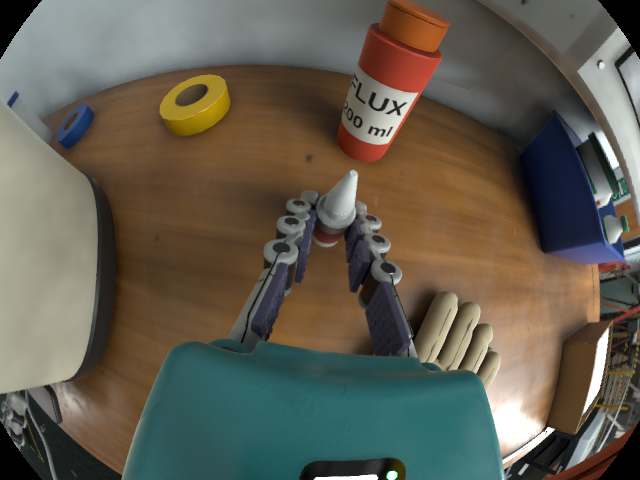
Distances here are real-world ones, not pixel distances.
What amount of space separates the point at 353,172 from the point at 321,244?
0.277 feet

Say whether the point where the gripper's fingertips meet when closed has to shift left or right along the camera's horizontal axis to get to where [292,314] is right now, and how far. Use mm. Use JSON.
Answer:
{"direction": "left", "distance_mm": 28}

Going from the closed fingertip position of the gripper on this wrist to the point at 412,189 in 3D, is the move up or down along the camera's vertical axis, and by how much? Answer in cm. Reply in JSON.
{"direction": "up", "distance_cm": 3.7}

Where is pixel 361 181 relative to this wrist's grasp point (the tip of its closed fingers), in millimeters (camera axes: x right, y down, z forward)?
(30, -41, 46)

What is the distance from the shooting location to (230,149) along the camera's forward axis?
188mm

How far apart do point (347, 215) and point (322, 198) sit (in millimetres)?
19

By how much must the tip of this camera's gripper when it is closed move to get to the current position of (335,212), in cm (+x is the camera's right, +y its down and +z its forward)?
(0.0, -0.2, -3.3)

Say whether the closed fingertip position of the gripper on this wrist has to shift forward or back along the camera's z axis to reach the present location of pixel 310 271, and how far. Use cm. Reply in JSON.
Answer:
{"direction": "forward", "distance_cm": 2.0}

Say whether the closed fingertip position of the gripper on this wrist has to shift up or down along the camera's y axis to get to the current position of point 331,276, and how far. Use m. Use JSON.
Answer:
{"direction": "down", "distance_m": 0.041}

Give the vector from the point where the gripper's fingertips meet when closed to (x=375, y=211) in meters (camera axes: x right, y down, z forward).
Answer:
(0.041, -0.012, 0.039)

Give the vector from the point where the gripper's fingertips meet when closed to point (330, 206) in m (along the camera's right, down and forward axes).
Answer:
(-0.002, -0.005, -0.034)

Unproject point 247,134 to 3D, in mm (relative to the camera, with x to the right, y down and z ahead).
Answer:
(-72, -105, 195)

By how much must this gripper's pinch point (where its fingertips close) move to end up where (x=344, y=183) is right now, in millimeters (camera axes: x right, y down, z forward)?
(3, -13, -52)

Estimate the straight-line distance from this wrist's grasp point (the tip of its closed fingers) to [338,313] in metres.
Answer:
0.071

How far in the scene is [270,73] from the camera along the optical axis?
225 millimetres

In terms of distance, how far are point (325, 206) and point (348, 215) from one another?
0.015 meters

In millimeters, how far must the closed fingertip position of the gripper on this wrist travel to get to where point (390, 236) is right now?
64

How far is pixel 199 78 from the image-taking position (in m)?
0.181

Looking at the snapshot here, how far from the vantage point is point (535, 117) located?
0.202 metres

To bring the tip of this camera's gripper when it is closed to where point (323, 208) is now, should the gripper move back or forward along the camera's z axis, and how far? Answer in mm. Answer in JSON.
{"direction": "back", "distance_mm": 20}
